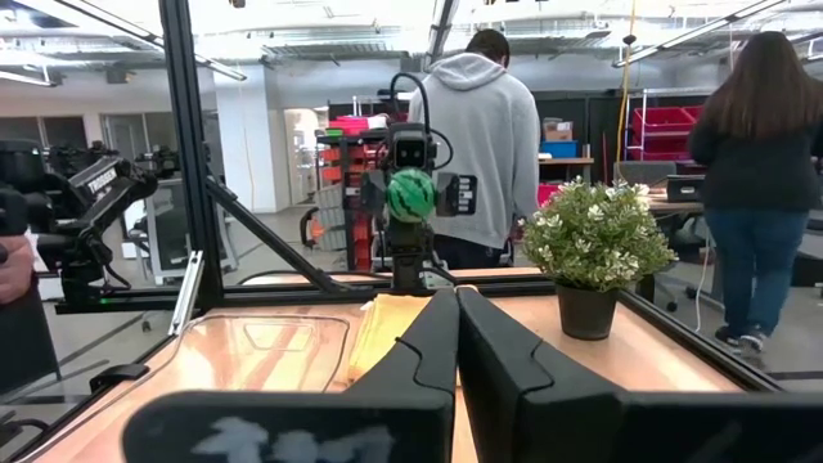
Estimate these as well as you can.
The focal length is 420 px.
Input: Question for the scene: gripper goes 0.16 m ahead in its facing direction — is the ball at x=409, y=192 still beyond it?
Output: yep
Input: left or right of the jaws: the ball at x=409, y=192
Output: left
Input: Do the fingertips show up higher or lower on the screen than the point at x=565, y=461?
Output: higher
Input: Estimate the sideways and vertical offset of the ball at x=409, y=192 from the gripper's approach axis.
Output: left: 0.016 m and down: 0.067 m
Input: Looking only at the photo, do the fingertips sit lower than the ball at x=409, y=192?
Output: yep
